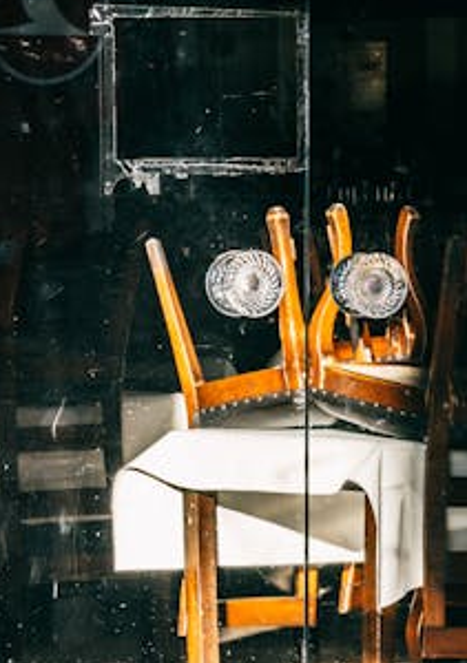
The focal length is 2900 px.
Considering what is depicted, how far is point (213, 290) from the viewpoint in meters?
6.62

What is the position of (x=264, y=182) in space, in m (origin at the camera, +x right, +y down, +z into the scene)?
(0.07, -0.34, 6.60)

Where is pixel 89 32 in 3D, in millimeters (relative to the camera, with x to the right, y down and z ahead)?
(-324, -675, 6516)

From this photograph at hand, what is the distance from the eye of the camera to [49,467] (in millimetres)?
6583

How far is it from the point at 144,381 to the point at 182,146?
1.77ft

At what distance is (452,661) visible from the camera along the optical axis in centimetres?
683

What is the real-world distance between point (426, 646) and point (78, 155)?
1.42 m

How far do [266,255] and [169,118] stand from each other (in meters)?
0.39

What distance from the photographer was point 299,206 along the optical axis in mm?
6619

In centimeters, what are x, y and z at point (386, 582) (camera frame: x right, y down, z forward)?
(36, 59, 680)

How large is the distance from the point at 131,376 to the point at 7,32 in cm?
83

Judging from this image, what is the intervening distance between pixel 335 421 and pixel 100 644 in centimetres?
75

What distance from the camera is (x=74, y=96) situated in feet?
21.4

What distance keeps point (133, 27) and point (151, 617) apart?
1.34 m

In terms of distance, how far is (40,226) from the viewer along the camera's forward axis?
6.51 metres

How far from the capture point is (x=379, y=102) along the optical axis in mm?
6603

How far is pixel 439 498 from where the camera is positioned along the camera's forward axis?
687 cm

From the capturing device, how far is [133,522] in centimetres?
664
